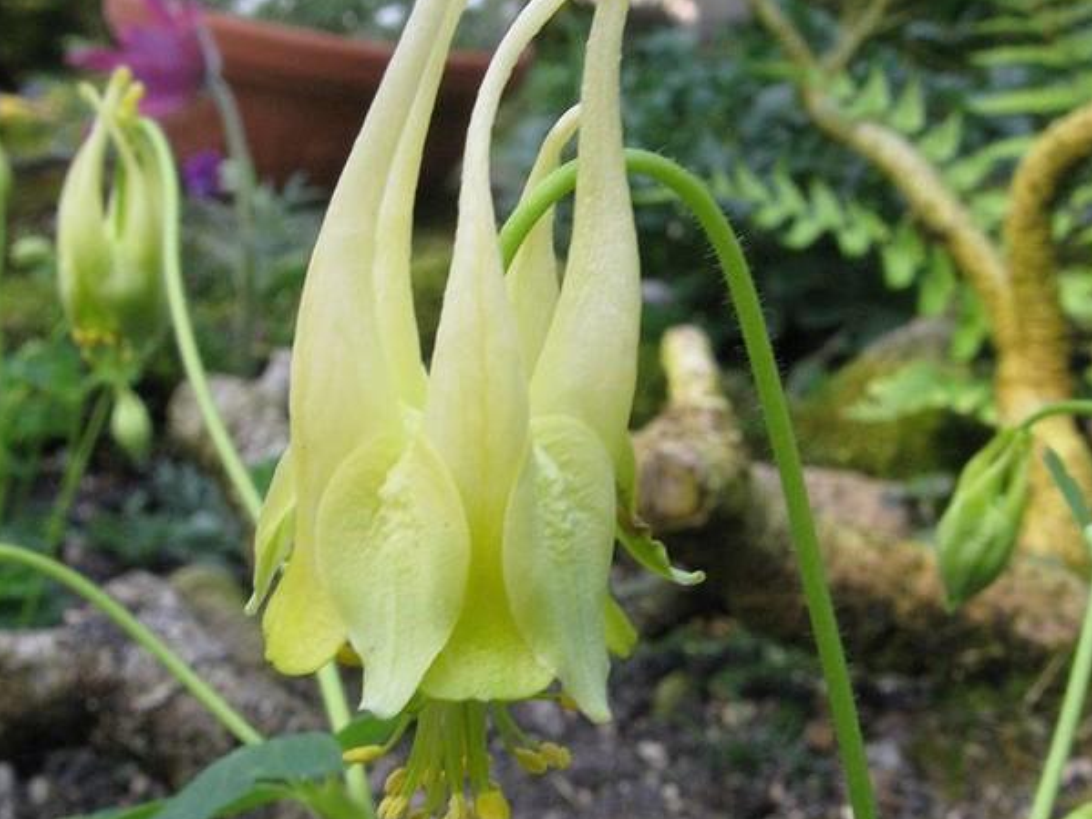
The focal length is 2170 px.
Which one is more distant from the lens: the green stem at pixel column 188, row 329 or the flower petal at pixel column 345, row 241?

the green stem

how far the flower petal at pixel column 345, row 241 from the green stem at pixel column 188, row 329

around 4.7 cm

